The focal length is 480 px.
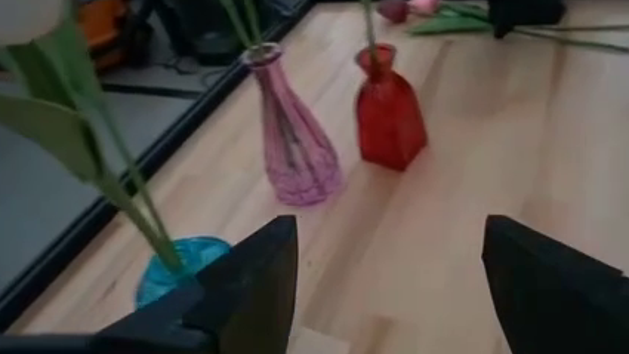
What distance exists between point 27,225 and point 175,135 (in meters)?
1.66

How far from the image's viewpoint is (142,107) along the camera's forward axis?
7.800 ft

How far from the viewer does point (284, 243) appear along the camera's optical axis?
9.1 cm

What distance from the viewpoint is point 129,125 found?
2290 millimetres

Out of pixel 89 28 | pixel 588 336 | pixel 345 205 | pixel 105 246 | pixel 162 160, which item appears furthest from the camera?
pixel 89 28

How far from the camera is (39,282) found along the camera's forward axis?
464mm

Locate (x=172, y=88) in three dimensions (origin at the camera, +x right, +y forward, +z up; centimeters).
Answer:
(-70.8, 244.7, 44.9)

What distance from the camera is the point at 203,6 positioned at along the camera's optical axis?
236.6cm

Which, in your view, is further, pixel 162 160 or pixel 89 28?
pixel 89 28

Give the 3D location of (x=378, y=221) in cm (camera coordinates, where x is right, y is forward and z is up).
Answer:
(5.7, 42.1, -3.9)

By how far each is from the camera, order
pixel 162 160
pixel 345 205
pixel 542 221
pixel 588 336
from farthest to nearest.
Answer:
pixel 162 160 > pixel 345 205 > pixel 542 221 > pixel 588 336

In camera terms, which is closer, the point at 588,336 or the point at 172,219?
the point at 588,336

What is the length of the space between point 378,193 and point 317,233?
2.67 inches

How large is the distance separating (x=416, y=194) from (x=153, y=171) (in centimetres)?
30.2

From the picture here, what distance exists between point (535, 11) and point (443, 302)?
351mm

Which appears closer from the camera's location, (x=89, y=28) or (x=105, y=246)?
(x=105, y=246)

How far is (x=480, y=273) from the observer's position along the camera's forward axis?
35.7cm

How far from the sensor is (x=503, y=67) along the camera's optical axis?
532 mm

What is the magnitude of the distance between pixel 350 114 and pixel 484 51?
18.9 cm

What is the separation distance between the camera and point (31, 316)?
45.0 cm

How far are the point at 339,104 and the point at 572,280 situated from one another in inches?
19.79

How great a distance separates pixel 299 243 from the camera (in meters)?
0.43

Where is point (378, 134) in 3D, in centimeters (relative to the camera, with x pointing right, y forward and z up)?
(6.0, 44.6, 4.1)
